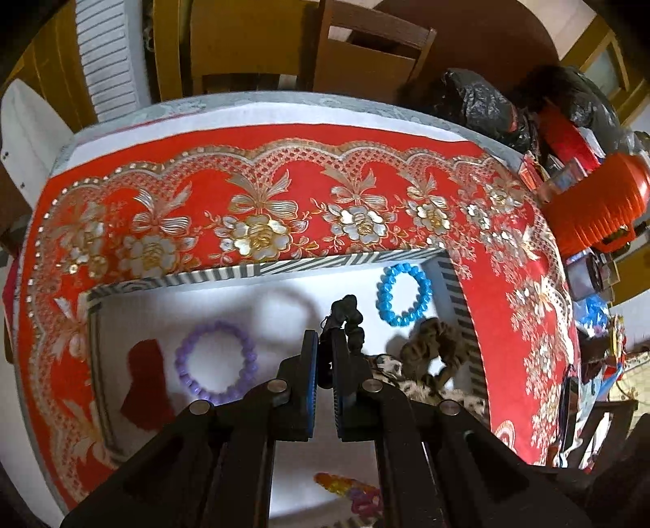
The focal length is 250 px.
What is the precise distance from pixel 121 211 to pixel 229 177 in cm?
12.7

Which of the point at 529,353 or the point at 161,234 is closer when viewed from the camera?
the point at 161,234

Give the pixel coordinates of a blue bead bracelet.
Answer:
(403, 295)

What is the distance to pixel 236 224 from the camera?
0.221 metres

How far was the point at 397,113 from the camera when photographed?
1.248ft

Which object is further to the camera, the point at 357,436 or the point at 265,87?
the point at 265,87

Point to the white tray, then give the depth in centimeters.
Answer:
[308, 266], 19.8 centimeters

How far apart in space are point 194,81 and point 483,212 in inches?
32.69

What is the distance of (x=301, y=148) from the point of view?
0.912ft

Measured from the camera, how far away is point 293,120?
0.297 metres

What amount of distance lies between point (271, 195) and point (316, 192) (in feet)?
0.160

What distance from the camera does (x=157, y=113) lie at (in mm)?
248

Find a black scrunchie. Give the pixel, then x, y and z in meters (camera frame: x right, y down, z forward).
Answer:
[348, 319], at (0.012, 0.024, 0.126)

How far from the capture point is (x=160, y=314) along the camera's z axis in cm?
17.1

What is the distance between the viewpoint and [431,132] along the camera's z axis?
0.384 meters

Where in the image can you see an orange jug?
(605,207)

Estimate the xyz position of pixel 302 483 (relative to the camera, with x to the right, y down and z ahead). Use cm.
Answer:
(-1.9, 17.5, 15.2)

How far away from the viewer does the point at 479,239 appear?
12.16 inches

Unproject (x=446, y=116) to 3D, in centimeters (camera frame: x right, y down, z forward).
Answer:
(36.0, -46.4, 57.0)

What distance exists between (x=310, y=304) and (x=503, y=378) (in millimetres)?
267

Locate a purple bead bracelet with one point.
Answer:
(215, 364)

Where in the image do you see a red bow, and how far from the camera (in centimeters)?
(144, 384), 14.3 centimeters

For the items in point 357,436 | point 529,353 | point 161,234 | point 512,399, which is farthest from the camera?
point 529,353
